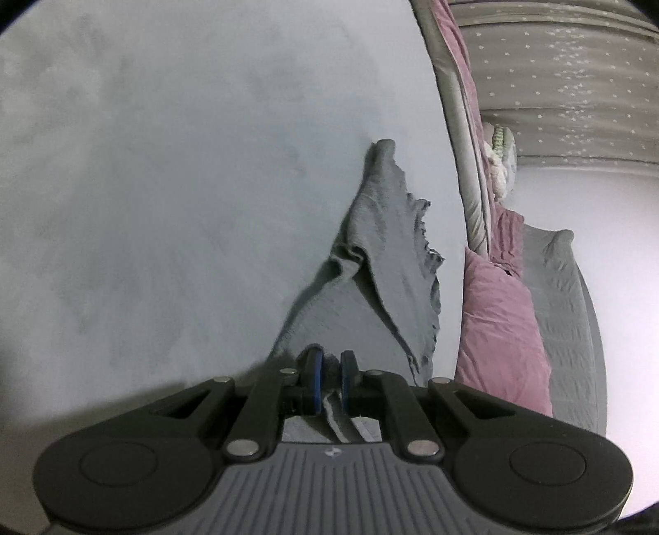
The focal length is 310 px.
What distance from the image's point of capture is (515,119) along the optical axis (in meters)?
1.784

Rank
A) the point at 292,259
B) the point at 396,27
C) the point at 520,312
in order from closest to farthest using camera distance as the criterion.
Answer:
the point at 292,259 < the point at 396,27 < the point at 520,312

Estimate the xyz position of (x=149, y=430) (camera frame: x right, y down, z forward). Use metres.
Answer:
(-0.044, 0.035, 0.059)

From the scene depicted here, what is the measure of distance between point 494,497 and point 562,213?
228.0 centimetres

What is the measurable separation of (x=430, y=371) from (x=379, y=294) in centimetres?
26.0

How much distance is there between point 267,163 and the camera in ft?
0.509

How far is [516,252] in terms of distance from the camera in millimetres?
1268

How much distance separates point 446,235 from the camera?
665 millimetres

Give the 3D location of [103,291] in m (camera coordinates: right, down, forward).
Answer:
(-0.077, 0.002, 0.084)

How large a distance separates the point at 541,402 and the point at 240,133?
0.962 meters

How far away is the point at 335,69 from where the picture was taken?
0.716 ft

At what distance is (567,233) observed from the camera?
4.517ft

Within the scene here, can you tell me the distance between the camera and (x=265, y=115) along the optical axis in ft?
0.493

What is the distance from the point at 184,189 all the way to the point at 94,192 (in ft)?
0.133

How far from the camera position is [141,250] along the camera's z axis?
0.097m

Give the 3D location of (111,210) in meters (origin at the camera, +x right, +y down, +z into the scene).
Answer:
(-0.076, -0.026, 0.085)

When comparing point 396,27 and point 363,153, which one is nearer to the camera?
point 363,153

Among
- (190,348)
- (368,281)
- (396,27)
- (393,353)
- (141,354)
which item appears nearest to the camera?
(141,354)

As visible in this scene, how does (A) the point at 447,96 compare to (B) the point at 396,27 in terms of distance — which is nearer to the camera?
(B) the point at 396,27

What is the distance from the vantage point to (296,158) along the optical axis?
17.7 cm

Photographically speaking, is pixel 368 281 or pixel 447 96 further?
pixel 447 96

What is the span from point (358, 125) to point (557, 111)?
2411mm
